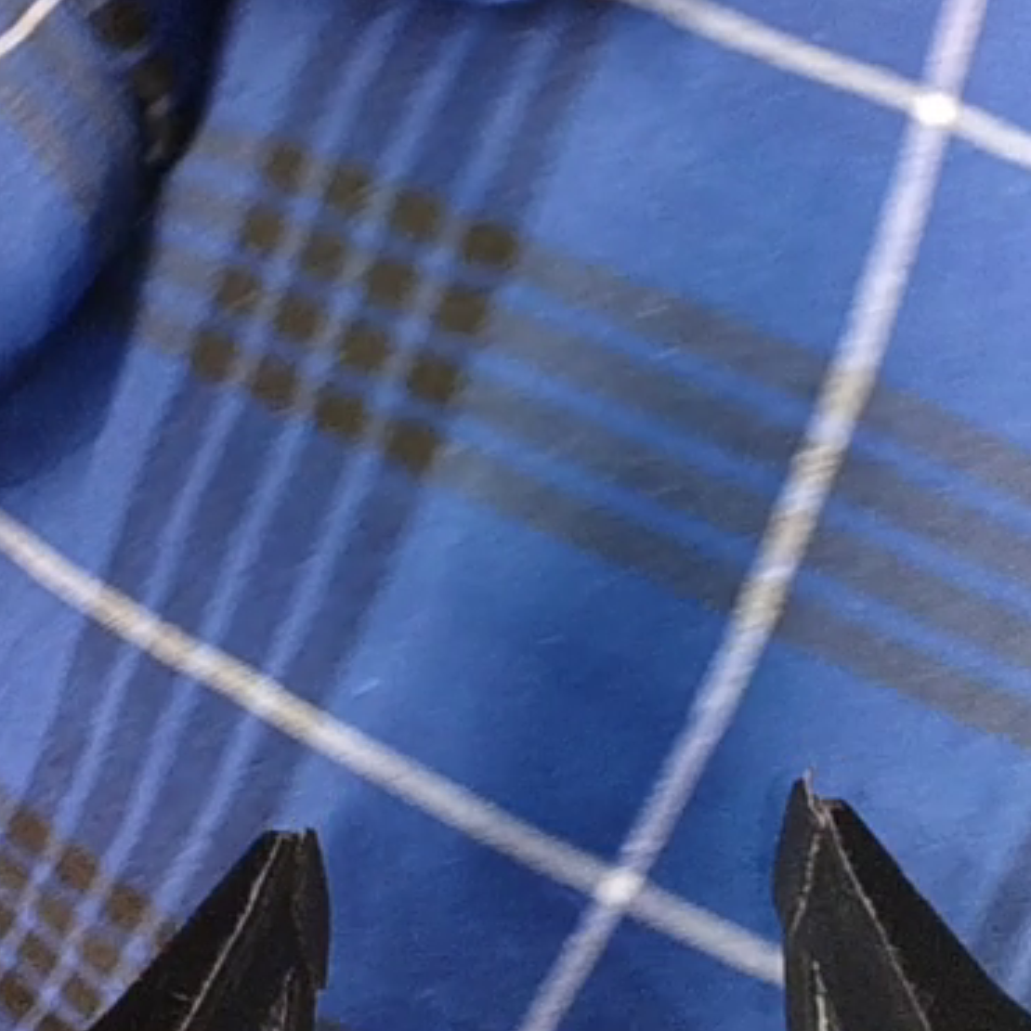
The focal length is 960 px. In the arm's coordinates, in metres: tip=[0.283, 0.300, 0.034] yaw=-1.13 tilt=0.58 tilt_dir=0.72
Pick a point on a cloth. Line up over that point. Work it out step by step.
Cloth: at (469, 307)
Going straight down, the gripper lands at: (553, 822)
Offset right in the picture: about -0.010 m
Offset up in the picture: about 0.064 m
Picture right, in the arm's axes = (cos(yaw), sin(yaw)) = (cos(-1.13), sin(-1.13)) = (0.427, -0.904)
Picture up, in the arm's axes = (-sin(yaw), cos(yaw)) = (0.904, 0.427)
Move = offset right * picture right + offset up * picture up = -0.010 * (0.427, -0.904) + 0.064 * (0.904, 0.427) = (0.054, 0.036) m
Target = tip + move = (0.283, 0.300) + (0.054, 0.036) = (0.337, 0.336) m
Distance to move = sqrt(0.054^2 + 0.036^2) = 0.065 m
Lined up before moving (within 0.02 m)? 0.065 >= 0.02, so no
